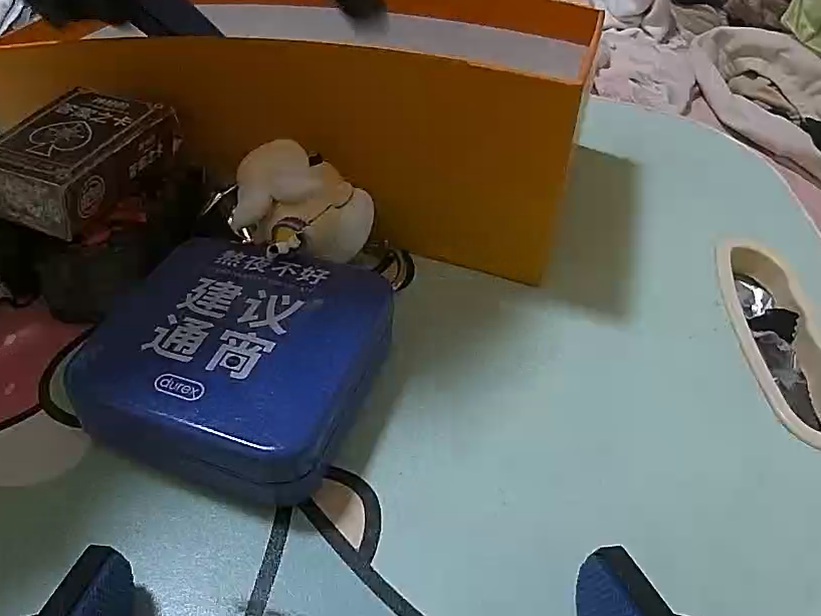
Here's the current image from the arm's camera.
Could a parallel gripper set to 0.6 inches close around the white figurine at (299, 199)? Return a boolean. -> false
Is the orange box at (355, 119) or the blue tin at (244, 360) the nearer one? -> I'd say the blue tin.
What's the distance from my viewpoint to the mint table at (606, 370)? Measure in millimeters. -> Estimated at 160 millimeters.
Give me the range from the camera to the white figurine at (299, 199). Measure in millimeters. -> Looks like 157 millimeters.
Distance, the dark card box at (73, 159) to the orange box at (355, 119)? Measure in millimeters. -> I'd say 79 millimeters.
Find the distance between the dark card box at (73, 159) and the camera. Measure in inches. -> Its depth is about 5.8 inches.
